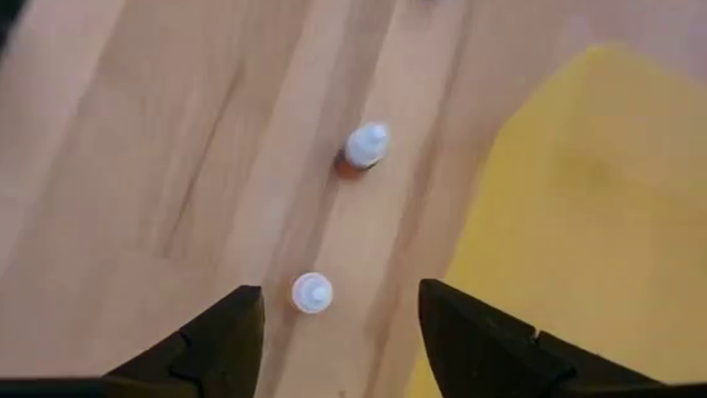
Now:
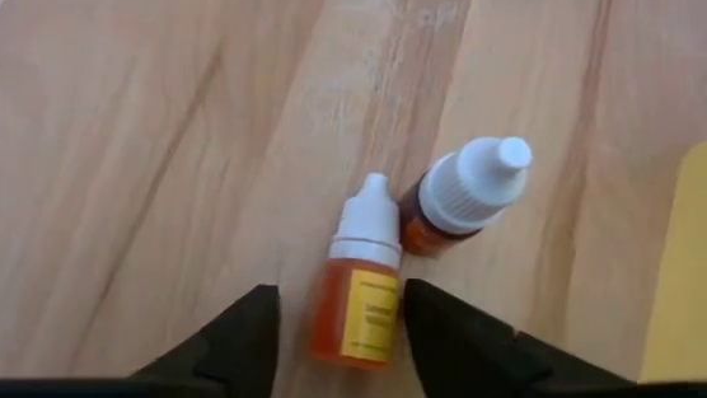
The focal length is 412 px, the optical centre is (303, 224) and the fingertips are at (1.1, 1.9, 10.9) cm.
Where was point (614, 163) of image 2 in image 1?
[459, 131]
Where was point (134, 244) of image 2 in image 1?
[200, 172]
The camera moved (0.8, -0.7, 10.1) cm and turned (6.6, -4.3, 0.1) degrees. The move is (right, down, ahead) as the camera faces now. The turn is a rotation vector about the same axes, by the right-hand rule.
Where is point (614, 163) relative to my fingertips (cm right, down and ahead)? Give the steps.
Match in image 1: (459, 131)
Lens distortion: small
Without the rotation = (459, 131) rotated by (-6.6, 4.3, -0.1) degrees = (492, 177)
Disparity in x = 492 - 614 = -122 px
Pixels from centre = 492 - 303 = 189 px
Depth = (focal length × move right - pixels from centre × move ahead) / disparity = (412 × 0.8 - 189 × 10.1) / (-122) = (329.6 - 1908.9) / (-122) = -1579.3 / (-122) = 12.9 cm
Right of the camera ≈ 9.9 cm
Down from the camera ≈ -2.0 cm
Offset = (right, down, depth) - fingertips = (9.9, -2.0, 12.9) - (1.1, 1.9, 10.9) = (8.8, -3.9, 2.0) cm
Is that point where the fingertips would close? no
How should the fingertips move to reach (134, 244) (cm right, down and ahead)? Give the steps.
Match in image 1: (200, 172)
Lens distortion: small
Without the rotation = (200, 172) rotated by (-6.6, 4.3, -0.1) degrees = (233, 220)
Disparity in x = 233 - 134 = 99 px
Pixels from centre = 233 - 303 = -70 px
Depth = (focal length × move right - pixels from centre × move ahead) / disparity = (412 × 0.8 - (-70) × 10.1) / 99 = (329.6 - (-707)) / 99 = 1036.6 / 99 = 10.5 cm
Right of the camera = (x - centre x) × depth / focal length = (134 - 303) × 10.5 / 412 = -4.3 cm
Down from the camera = (y - centre y) × depth / focal length = (244 - 224) × 10.5 / 412 = 0.5 cm
Offset = (right, down, depth) - fingertips = (-4.3, 0.5, 10.5) - (1.1, 1.9, 10.9) = (-5.4, -1.4, -0.4) cm
Is that point where the fingertips would close? no
